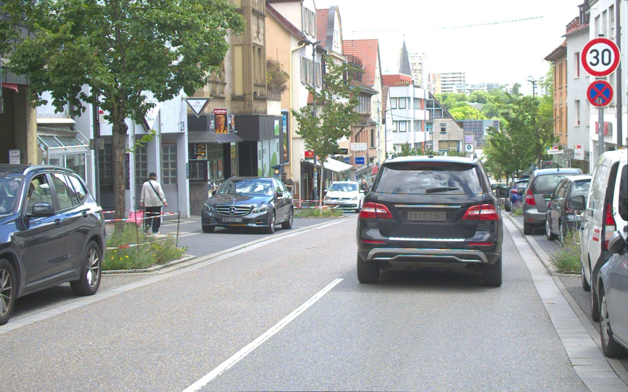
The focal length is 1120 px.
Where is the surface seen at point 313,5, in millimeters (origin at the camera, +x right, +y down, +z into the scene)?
(92, -10526, 63392)

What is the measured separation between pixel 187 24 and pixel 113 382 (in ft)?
34.6

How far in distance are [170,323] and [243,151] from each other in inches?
1264

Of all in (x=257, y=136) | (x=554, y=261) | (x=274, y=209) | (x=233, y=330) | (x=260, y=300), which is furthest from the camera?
(x=257, y=136)

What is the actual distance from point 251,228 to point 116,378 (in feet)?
65.2

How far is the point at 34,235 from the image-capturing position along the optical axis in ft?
39.2

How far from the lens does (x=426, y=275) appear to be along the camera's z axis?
14358mm

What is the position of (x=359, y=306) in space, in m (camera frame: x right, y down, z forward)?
(0.54, 1.30, 12.72)

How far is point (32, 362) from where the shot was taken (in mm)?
9315

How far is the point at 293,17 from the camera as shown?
63.6m

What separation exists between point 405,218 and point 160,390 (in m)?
6.34

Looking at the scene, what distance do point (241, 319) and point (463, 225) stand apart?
3.36 meters

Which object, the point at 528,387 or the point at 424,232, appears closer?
the point at 528,387

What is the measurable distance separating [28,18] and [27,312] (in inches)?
318

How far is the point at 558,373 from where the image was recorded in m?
8.69

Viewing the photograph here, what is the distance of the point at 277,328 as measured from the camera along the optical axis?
11.1m

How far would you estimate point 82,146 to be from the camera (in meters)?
28.2

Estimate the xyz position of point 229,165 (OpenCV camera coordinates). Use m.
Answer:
(-3.04, -0.96, 41.25)

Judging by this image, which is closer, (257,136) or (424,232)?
(424,232)

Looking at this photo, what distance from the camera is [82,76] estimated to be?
17.8 metres

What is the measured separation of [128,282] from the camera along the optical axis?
16180 millimetres

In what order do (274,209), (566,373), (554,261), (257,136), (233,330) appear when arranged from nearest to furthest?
1. (566,373)
2. (233,330)
3. (554,261)
4. (274,209)
5. (257,136)

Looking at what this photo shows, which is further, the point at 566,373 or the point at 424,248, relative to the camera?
the point at 424,248
